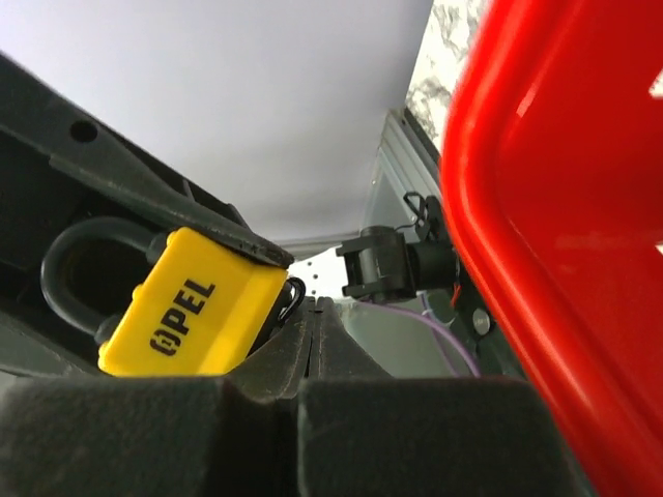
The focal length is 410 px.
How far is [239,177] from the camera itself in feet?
2.31

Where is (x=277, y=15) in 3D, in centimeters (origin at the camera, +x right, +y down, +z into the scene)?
(-7.5, -30.8, 52.6)

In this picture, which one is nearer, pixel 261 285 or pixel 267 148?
pixel 261 285

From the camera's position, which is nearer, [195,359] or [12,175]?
[195,359]

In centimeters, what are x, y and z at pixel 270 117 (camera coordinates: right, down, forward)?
(-9.9, -20.8, 63.3)

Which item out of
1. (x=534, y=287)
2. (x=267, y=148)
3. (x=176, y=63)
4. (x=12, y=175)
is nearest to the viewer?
(x=534, y=287)

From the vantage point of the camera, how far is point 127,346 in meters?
0.10

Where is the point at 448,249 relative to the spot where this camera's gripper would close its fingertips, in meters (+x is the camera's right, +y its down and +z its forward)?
(0.146, -0.022, 0.350)

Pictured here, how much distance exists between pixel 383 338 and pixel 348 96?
1.476 ft

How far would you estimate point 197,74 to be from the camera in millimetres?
558

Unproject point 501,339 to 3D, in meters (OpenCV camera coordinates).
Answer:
(0.185, 0.098, 0.447)

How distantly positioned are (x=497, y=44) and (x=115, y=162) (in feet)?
0.37

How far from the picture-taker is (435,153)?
0.55 meters

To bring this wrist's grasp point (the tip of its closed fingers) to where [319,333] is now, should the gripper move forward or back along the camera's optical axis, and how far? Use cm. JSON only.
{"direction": "back", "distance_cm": 4.4}

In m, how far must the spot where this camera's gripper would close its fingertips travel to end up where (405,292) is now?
0.32

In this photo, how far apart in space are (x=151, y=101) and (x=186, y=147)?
0.09 meters

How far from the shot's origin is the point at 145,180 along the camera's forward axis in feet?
0.41

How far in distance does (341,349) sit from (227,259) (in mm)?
43

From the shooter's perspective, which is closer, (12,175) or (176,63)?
(12,175)

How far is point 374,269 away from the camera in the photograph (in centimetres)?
45.1

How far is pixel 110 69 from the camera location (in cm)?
52.8

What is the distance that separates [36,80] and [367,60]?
543 mm

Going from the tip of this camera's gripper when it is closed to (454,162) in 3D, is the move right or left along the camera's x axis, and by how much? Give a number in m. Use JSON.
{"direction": "right", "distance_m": 0.031}

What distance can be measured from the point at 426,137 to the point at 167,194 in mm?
506

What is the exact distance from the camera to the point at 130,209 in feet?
0.42

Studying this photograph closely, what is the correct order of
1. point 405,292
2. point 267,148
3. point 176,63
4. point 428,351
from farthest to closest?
point 267,148, point 428,351, point 176,63, point 405,292

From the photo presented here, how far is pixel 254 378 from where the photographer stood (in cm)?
7.6
